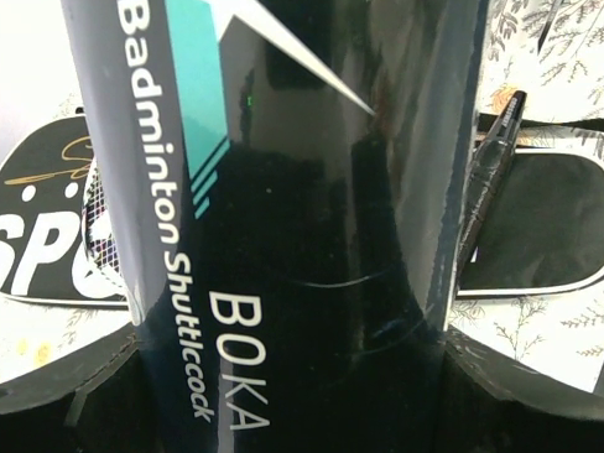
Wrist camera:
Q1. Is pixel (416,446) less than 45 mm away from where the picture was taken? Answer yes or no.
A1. no

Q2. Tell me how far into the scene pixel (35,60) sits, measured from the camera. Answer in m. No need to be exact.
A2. around 0.65 m

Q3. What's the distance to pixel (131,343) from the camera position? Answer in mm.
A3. around 102 mm

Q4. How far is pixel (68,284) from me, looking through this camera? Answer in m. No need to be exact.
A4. around 0.50 m

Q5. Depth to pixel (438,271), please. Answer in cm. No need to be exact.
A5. around 8 cm

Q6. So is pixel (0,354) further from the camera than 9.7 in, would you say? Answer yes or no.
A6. yes

